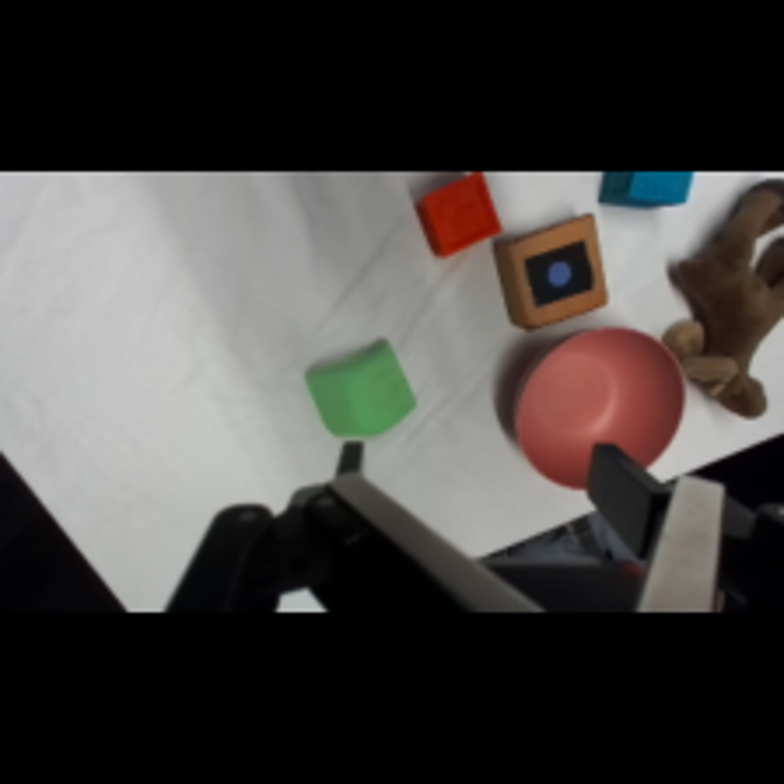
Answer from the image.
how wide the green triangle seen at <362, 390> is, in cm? Best guess: 10.1 cm.
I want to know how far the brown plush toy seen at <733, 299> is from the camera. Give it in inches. Roughly 16.6 in.
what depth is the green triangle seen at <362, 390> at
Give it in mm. The green triangle seen at <362, 390> sits about 422 mm away.
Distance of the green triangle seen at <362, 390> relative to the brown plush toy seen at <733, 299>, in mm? Around 380 mm, point to point.
